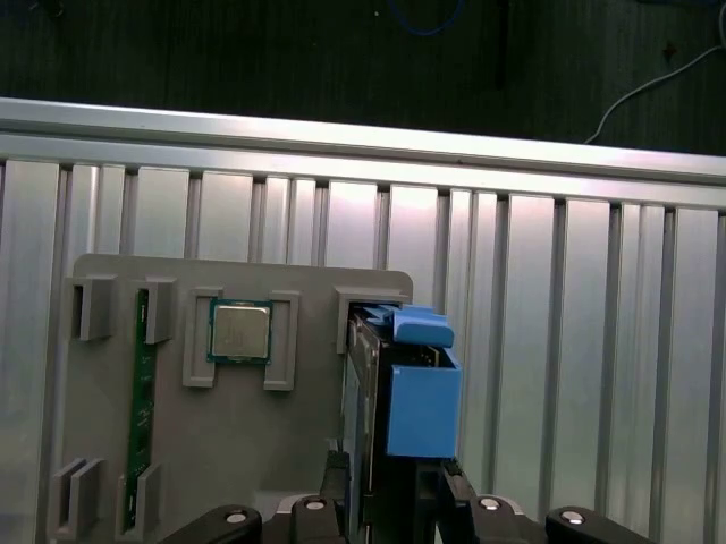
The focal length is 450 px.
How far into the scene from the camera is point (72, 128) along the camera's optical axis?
270 mm

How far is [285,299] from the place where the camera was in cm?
26.7

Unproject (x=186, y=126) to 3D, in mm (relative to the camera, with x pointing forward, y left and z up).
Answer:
(276, 109, 93)

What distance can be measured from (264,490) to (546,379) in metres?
0.20

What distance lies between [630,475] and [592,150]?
221 mm

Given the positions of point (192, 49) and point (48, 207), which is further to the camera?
point (192, 49)

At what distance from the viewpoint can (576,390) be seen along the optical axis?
298mm

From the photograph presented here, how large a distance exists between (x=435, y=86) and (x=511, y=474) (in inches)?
39.42

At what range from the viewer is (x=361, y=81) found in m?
1.08

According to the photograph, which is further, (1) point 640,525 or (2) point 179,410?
(1) point 640,525

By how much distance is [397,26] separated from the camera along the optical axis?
1091mm

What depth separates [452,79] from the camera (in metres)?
1.10

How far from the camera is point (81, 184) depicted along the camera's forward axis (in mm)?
271

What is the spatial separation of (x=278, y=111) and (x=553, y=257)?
35.70 inches

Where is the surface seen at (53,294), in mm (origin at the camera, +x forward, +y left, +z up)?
(268, 187, -10)

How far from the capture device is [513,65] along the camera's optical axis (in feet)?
3.67

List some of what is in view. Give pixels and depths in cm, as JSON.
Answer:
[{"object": "holder plate", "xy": [301, 448], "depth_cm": 27.5}, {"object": "processor chip", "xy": [241, 331], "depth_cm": 26.0}, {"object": "green memory stick", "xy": [141, 398], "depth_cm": 25.1}]

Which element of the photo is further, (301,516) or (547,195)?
(547,195)
